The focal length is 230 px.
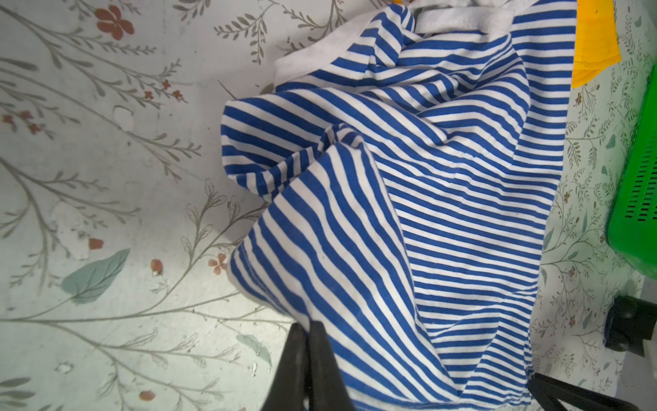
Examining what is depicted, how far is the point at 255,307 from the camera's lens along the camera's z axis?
0.500ft

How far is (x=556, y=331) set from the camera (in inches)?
12.59

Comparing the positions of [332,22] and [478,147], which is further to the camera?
[478,147]

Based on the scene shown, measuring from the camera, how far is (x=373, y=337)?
12.2cm

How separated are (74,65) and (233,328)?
0.506ft

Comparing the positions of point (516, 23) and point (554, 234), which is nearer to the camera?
point (516, 23)

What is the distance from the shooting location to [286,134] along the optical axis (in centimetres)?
13.0

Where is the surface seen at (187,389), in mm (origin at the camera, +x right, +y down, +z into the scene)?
(-75, 107, 141)

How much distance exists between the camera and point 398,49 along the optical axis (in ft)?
0.492

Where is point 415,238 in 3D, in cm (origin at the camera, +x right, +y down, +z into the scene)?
(8.3, 2.6, 18.1)

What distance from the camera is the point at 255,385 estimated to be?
0.158m

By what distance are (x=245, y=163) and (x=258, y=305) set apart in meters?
0.089

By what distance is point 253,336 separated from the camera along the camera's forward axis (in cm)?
15.4

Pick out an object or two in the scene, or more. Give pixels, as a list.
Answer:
- hem (531, 362)

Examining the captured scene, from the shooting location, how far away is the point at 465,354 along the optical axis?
215 millimetres

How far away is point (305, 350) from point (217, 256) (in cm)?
8.6

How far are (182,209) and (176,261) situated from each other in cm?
2.8

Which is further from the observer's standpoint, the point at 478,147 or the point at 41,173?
the point at 478,147
